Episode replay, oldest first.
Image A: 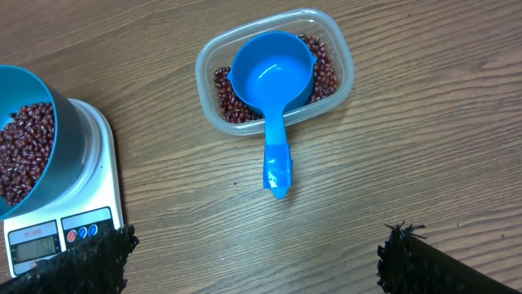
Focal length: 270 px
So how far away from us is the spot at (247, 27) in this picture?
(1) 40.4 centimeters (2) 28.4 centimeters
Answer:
2
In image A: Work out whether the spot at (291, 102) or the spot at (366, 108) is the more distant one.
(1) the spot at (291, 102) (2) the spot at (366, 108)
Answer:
2
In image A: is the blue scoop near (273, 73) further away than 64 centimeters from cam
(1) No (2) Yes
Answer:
1
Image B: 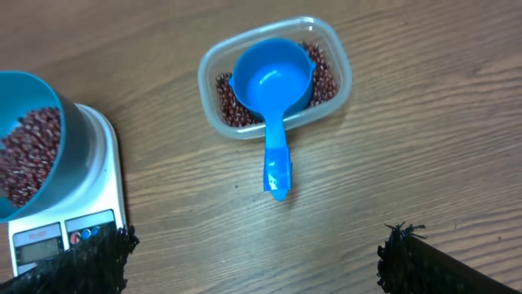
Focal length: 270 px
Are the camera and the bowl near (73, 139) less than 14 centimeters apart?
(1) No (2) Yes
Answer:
1
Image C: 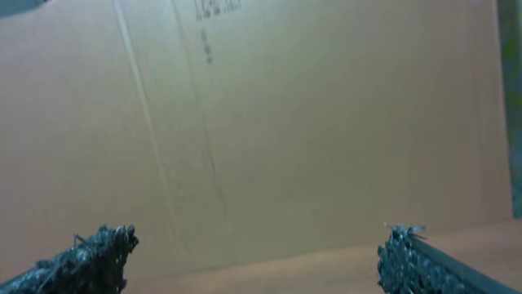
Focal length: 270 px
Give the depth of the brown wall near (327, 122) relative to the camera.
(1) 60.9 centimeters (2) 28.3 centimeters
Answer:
1
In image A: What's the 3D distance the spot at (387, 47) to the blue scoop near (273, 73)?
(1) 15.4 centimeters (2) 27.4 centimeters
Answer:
1
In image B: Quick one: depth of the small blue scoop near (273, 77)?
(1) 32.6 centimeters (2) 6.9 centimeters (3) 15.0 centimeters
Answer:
1
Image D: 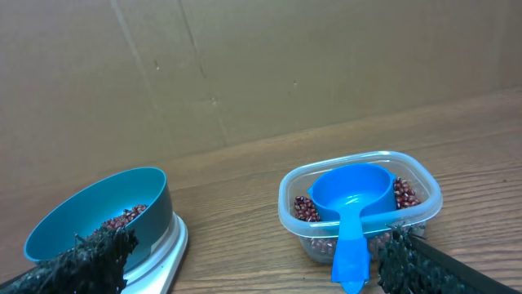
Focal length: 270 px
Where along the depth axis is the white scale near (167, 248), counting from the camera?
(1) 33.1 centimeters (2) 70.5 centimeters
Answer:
1
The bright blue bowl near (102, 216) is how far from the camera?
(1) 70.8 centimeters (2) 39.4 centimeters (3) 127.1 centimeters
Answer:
2
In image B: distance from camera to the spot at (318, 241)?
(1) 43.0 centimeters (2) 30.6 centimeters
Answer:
2
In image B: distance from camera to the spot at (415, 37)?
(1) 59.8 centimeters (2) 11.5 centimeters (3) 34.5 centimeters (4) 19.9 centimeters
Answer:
3
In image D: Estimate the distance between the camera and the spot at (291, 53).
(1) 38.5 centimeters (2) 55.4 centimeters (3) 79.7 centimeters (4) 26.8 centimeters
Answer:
2
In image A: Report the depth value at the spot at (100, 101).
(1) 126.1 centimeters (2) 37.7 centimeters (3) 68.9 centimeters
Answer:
2
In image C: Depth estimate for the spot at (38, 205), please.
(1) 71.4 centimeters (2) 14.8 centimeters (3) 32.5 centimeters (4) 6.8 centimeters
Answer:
1
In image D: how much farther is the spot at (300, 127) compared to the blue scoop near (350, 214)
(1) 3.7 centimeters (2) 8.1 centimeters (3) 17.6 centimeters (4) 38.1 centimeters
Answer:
4
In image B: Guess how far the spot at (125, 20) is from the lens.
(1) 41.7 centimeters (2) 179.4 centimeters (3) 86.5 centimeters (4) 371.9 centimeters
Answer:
1
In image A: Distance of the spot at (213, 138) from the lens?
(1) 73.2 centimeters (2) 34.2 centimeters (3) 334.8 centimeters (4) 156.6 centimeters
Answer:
2
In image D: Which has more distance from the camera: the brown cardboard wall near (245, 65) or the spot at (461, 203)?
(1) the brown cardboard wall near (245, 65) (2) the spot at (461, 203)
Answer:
1
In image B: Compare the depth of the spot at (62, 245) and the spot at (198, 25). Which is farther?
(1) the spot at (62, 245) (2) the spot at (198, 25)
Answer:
2
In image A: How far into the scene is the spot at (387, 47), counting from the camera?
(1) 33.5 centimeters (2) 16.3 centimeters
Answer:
1
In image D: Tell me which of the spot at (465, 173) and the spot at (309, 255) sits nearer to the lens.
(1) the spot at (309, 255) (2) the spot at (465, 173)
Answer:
1
